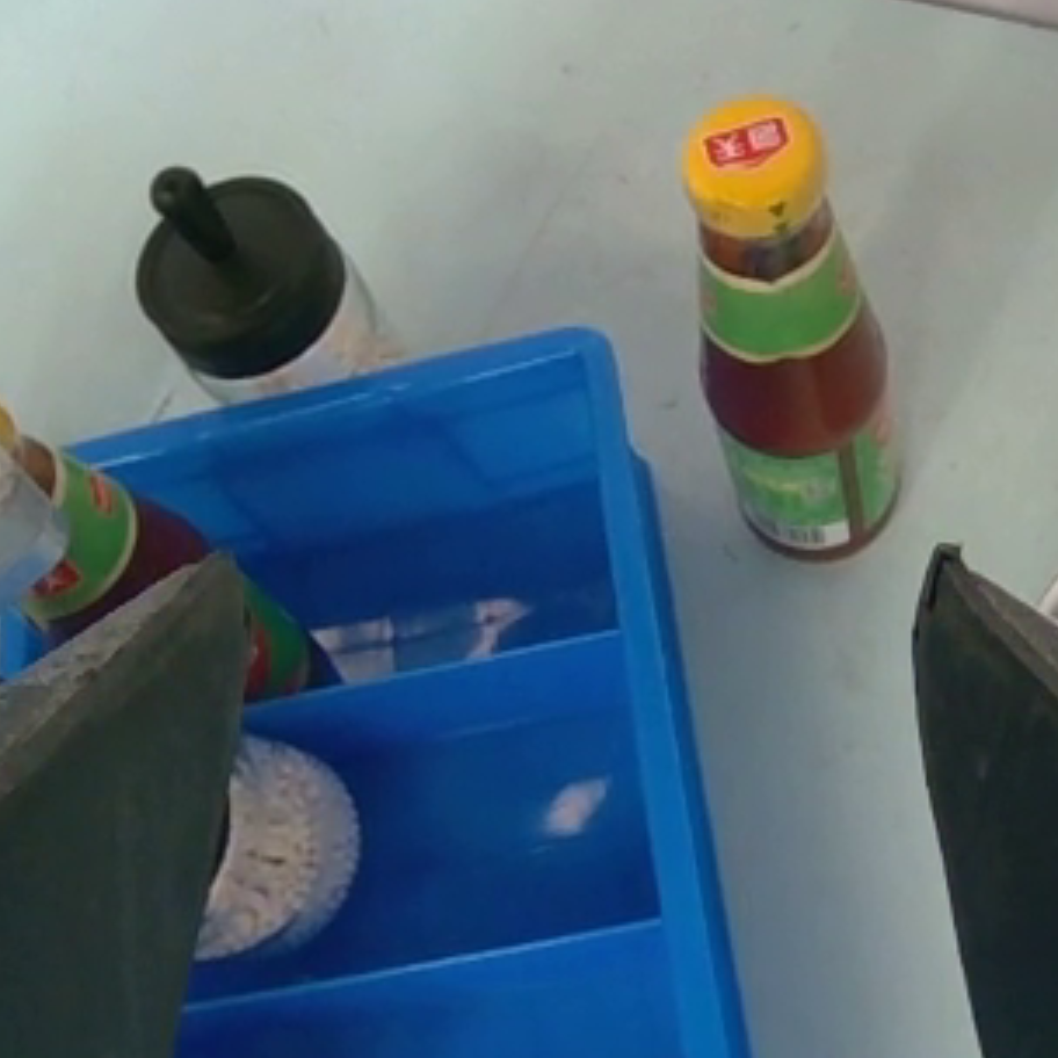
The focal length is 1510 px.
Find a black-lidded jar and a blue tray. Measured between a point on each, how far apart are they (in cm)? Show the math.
Black-lidded jar: at (255, 297), depth ≈ 45.9 cm
Blue tray: at (499, 1024), depth ≈ 44.3 cm
Offset across the image ≈ 22.9 cm
Depth offset = 45.9 − 44.3 = 1.6 cm
Total distance = √(offset across the image² + depth offset²) = √(22.9² + 1.6²) = 23.0 cm
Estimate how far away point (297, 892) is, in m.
0.43
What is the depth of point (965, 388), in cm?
51.4
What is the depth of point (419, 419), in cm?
47.4
